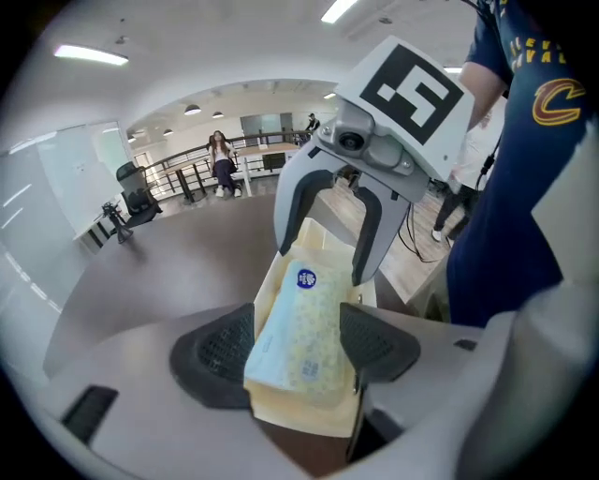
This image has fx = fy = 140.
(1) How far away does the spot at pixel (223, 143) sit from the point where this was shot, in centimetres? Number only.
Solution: 222.3
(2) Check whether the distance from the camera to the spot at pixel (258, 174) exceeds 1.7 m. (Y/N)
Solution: Y
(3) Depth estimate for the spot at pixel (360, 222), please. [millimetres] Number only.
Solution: 1717
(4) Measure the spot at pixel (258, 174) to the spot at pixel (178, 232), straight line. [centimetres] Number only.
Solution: 327.5
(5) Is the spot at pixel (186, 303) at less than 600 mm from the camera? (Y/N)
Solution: Y
